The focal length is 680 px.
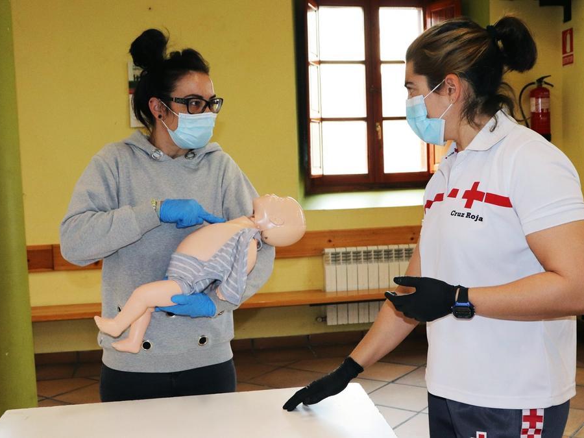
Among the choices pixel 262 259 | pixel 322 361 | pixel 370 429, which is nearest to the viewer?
pixel 370 429

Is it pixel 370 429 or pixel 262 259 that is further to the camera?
pixel 262 259

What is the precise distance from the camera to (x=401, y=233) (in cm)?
511

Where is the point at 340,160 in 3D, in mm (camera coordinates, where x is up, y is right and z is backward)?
(478, 402, -5553)

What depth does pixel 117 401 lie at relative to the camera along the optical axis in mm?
1828

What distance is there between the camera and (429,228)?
1562 millimetres

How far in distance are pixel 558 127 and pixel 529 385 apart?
425 centimetres

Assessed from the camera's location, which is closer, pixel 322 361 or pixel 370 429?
pixel 370 429

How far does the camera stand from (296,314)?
5.22m

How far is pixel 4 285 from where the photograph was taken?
319 cm

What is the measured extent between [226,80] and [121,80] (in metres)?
0.74

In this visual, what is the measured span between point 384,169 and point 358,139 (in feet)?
1.07

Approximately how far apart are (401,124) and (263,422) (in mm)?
4194

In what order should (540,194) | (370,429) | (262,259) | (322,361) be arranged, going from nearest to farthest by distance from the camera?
(540,194) < (370,429) < (262,259) < (322,361)

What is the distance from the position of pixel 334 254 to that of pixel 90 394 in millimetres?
1905

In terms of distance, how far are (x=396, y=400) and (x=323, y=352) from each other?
1188mm

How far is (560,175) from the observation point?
4.34 ft

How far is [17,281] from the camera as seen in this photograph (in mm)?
3236

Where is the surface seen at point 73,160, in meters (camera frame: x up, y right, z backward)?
(0.41, -1.54, -4.89)

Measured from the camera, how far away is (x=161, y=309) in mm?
1797

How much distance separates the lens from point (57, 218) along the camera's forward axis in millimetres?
4911

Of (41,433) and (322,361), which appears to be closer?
(41,433)

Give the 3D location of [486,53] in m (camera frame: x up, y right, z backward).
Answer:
(0.37, 0.43, -1.50)
